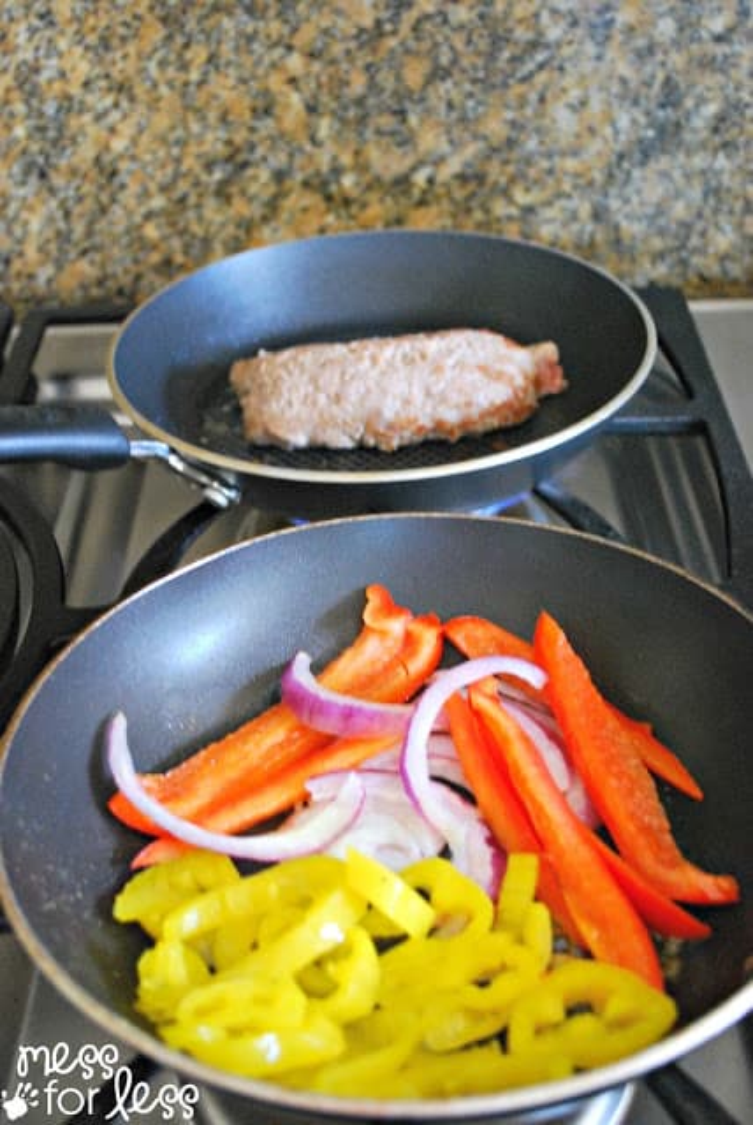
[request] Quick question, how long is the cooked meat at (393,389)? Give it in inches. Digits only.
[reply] 6.2
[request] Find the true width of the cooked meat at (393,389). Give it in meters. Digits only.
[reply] 0.053
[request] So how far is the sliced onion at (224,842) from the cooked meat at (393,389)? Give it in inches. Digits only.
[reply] 11.2
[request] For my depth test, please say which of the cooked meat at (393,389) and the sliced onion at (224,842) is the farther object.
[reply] cooked meat
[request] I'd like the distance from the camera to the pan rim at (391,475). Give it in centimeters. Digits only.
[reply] 72.6
